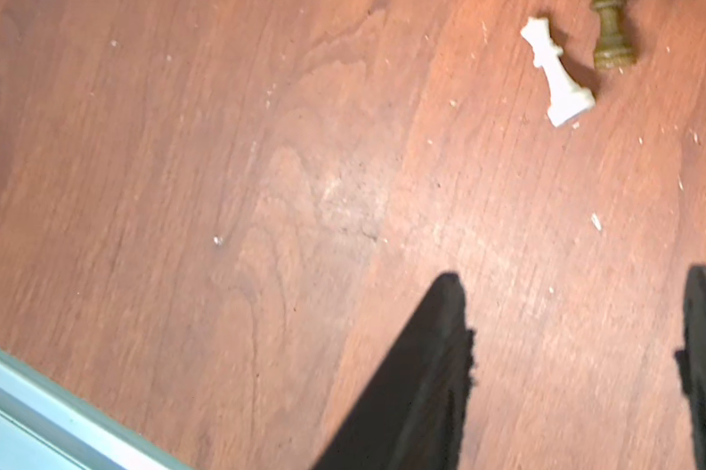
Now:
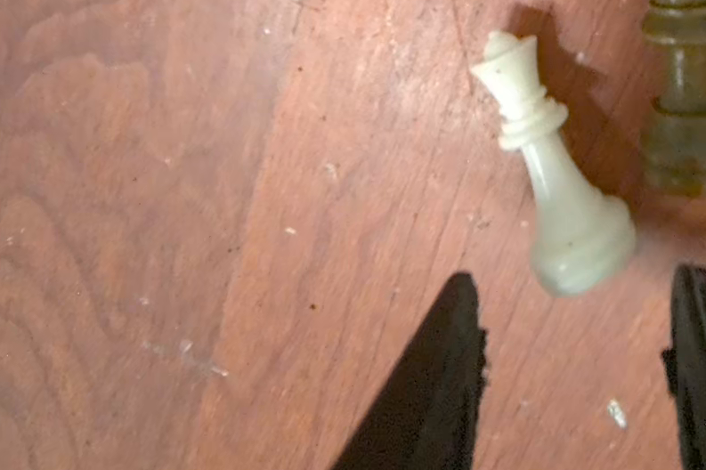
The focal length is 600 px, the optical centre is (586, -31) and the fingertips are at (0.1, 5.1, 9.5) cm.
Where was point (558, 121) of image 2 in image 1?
[558, 54]
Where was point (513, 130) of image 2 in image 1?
[538, 59]
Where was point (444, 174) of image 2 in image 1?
[508, 94]
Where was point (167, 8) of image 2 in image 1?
[380, 32]
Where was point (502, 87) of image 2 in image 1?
[533, 40]
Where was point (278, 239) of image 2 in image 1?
[423, 147]
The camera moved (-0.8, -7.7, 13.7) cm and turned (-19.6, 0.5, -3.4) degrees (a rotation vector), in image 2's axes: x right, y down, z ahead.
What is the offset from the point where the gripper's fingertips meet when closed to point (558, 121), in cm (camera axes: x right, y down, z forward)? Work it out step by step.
Same point in image 1: (558, 54)
Lens distortion: small
With the camera's turn undone = (558, 54) rotated by (19.6, -0.5, 3.4) degrees = (554, -155)
Disparity in y = -155 − 121 = -276 px
Pixels from centre = -155 − (-31) = -124 px
Depth = (focal length × move down − pixels from centre × move ahead) ÷ disparity = (600 × (-7.7) − (-124) × 13.7) ÷ (-276) = (-4620 − (-1698.8)) ÷ (-276) = -2921.2 ÷ (-276) = 10.6 cm
Right of the camera ≈ -0.5 cm
Down from the camera ≈ 2.5 cm
From the fingertips = (right, down, depth) − fingertips = (-0.5, 2.5, 10.6) − (0.1, 5.1, 9.5) = (-0.6, -2.6, 1.1) cm
Between the fingers? no
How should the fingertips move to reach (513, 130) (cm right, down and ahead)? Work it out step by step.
Same point in image 1: (538, 59)
Lens distortion: small
With the camera's turn undone = (538, 59) rotated by (19.6, -0.5, 3.4) degrees = (533, -152)
Disparity in y = -152 − 130 = -282 px
Pixels from centre = -152 − (-31) = -121 px
Depth = (focal length × move down − pixels from centre × move ahead) ÷ disparity = (600 × (-7.7) − (-121) × 13.7) ÷ (-282) = (-4620 − (-1657.7)) ÷ (-282) = -2962.3 ÷ (-282) = 10.5 cm
Right of the camera ≈ -1.3 cm
Down from the camera ≈ 2.6 cm
From the fingertips = (right, down, depth) − fingertips = (-1.3, 2.6, 10.5) − (0.1, 5.1, 9.5) = (-1.4, -2.5, 1.0) cm
Between the fingers? no
